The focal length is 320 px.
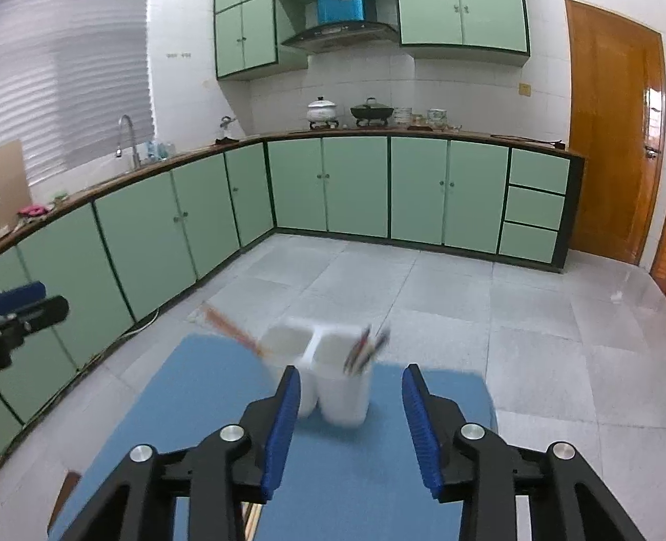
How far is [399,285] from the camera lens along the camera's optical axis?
1686mm

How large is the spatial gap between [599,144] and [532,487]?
2595 mm

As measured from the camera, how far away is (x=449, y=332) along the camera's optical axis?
131.4 cm

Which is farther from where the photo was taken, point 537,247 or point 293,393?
point 537,247

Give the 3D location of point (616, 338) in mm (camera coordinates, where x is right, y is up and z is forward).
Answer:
(1434, -319, 1081)

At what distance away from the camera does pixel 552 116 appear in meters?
1.649

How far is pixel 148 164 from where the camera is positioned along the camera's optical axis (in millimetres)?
1717

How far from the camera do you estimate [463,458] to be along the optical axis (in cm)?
6.5

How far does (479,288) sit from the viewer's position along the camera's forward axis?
5.237 ft

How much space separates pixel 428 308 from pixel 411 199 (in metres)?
0.775

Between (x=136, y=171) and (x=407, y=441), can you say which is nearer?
(x=407, y=441)

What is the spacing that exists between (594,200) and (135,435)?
110.00 inches

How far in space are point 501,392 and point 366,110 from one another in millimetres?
1867

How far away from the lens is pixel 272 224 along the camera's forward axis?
2.469 m

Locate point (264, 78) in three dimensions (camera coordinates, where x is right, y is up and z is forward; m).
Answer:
(-0.649, 1.781, 2.471)

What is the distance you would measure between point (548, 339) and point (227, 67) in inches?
113.10

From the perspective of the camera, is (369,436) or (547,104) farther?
(547,104)

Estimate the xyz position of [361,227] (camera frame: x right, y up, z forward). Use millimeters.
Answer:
(197, 303, 2187)

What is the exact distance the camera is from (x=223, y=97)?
233.4cm

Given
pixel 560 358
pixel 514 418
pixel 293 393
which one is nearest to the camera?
pixel 293 393

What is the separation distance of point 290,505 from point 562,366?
1260 millimetres

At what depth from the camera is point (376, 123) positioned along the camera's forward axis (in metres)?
2.081

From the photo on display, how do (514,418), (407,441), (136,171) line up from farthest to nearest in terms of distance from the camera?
(136,171) → (514,418) → (407,441)
